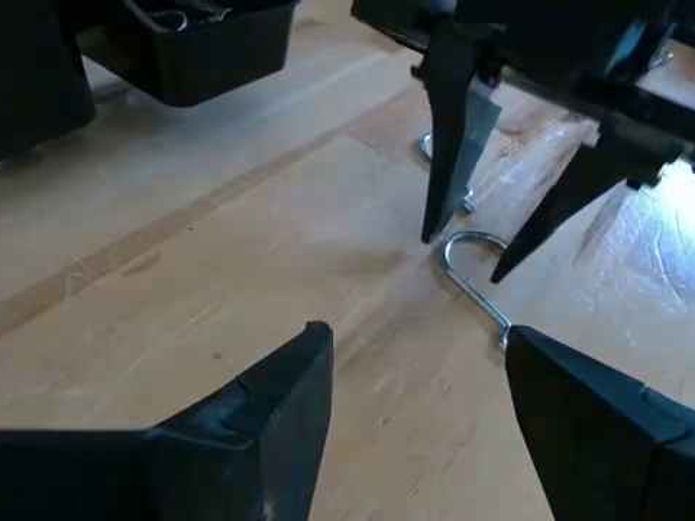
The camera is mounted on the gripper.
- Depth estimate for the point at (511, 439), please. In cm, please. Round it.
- Depth: 18 cm.
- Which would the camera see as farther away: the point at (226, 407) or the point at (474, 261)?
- The point at (474, 261) is the more distant one.
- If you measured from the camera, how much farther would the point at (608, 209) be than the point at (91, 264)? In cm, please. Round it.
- Roughly 7 cm.
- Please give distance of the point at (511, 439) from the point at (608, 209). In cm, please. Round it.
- I get 17 cm.
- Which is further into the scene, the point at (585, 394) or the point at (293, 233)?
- The point at (293, 233) is the more distant one.
